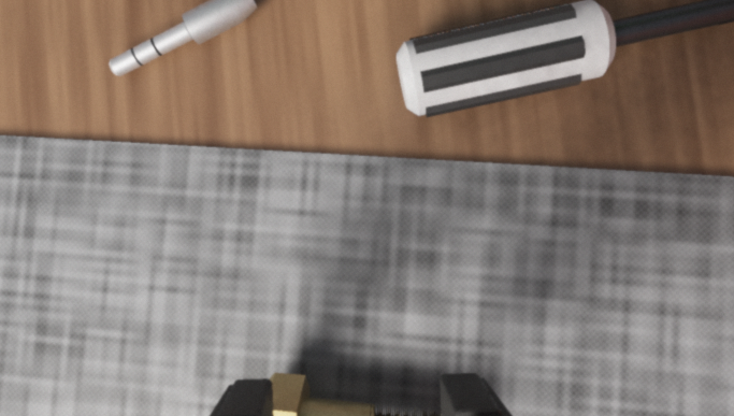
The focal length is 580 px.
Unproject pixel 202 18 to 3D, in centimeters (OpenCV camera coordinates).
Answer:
(-5.4, -6.2, 18.3)

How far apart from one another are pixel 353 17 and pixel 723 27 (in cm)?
11.6

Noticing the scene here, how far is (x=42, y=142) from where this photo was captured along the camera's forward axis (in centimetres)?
19.4

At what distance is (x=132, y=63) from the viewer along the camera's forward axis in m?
0.188

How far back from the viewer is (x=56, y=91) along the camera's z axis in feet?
0.645

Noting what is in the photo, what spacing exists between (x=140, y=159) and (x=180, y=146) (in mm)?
15

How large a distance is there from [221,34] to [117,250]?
0.082 meters

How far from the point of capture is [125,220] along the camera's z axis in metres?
0.191

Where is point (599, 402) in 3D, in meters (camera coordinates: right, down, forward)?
(0.070, 0.059, 0.180)

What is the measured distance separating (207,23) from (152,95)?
0.033m

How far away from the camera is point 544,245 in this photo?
0.183m

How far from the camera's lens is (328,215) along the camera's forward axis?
0.613ft

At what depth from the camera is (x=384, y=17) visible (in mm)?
191

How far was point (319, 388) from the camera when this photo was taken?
185 millimetres
